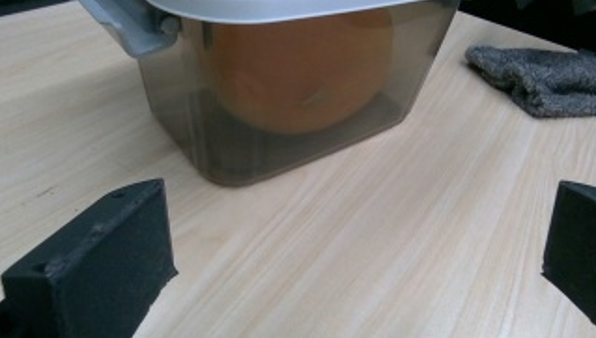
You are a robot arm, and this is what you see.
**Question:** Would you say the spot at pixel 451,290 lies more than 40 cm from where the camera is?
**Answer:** no

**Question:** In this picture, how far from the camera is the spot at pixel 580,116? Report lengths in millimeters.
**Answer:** 390

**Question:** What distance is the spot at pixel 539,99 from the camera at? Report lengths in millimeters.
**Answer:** 373

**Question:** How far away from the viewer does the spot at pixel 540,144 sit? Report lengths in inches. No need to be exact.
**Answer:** 14

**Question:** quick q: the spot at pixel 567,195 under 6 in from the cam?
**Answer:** yes

